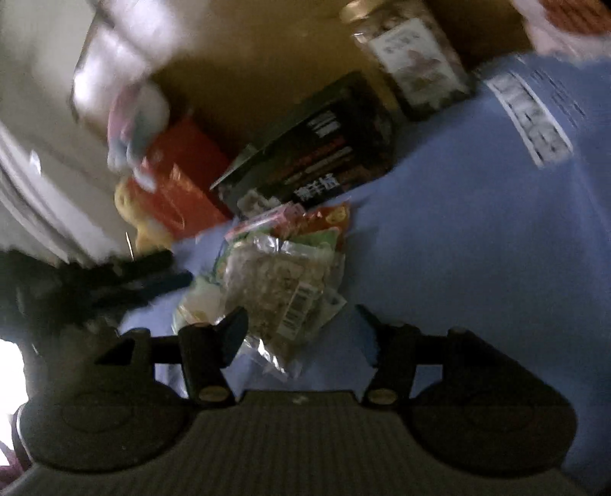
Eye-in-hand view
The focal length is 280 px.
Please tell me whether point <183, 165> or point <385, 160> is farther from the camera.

Point <183, 165> is more distant.

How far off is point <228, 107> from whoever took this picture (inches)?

Around 17.4 inches.

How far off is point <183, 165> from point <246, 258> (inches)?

About 11.6 inches.

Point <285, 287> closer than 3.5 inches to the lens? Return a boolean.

false

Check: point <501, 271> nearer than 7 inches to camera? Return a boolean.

true

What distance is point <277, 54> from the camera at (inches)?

I'd say 13.6 inches.

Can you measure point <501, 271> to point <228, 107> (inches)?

It comes to 18.5 inches.

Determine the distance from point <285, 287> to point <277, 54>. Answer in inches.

That's roughly 13.5 inches.

